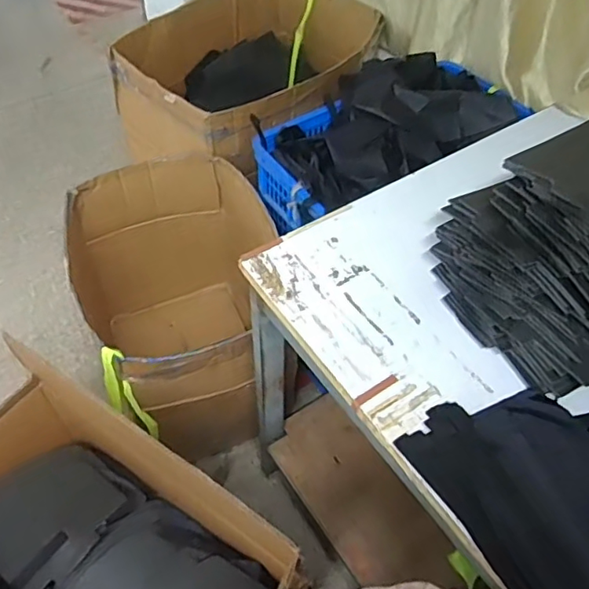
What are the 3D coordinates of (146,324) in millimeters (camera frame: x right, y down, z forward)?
(-410, 84, 1539)

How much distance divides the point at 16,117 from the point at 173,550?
5.835ft

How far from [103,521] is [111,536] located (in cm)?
3.1

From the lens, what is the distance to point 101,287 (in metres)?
1.402

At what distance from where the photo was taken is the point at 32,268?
165.2 centimetres

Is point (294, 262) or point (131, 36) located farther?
point (131, 36)

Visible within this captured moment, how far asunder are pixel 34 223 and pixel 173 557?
3.956ft

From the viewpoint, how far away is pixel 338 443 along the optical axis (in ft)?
3.942

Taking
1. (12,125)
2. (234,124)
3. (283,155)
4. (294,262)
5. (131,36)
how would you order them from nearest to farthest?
(294,262), (283,155), (234,124), (131,36), (12,125)

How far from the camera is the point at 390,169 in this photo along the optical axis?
1.103 meters

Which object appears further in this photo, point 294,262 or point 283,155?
point 283,155

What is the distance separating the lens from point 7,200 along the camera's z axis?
5.861ft

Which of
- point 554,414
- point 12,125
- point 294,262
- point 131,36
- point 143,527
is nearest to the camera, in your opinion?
point 554,414

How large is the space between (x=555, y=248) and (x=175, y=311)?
1125 millimetres

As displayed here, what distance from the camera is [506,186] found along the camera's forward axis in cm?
64.4

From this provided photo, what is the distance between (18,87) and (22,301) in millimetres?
1082

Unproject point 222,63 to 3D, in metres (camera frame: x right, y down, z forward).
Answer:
(-0.216, -0.695, 1.671)

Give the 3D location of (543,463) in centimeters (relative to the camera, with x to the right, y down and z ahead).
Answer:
(26.5, 18.1, 59.3)

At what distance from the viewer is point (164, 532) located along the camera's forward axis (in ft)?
3.222

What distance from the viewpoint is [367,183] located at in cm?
106.4

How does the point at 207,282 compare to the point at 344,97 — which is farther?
the point at 207,282

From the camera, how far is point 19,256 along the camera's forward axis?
5.491 ft

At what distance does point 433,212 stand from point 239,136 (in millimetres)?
596
